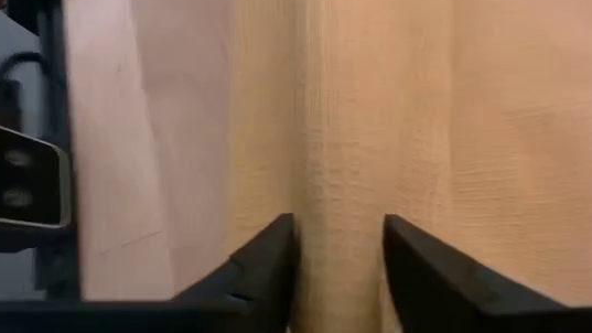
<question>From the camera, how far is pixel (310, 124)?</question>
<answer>Pixel (310, 124) sits about 11.2 centimetres away.</answer>
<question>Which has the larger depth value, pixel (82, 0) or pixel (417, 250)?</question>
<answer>Pixel (82, 0) is farther.</answer>
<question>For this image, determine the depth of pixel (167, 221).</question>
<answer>Estimated at 16.2 centimetres.</answer>
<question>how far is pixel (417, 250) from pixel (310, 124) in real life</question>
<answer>They're about 5.1 centimetres apart.</answer>
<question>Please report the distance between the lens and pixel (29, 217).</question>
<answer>Pixel (29, 217) sits about 14.8 centimetres away.</answer>
